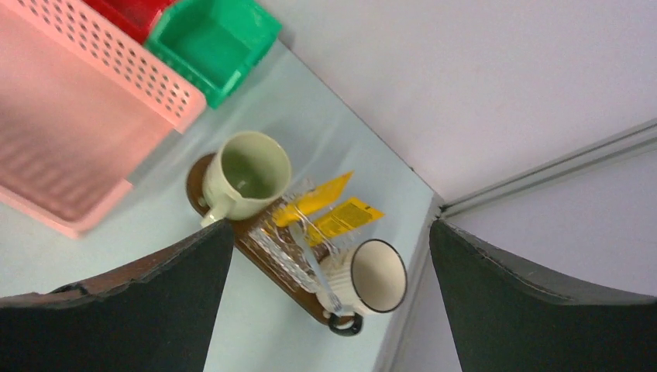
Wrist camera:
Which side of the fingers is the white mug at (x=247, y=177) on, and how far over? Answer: Close to 11.1 centimeters left.
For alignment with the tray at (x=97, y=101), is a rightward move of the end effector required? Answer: No.
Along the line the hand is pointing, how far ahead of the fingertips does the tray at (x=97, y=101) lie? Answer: Close to 26.2 centimeters.
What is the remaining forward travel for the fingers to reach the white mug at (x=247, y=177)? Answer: Roughly 21.0 centimeters ahead of the tips.
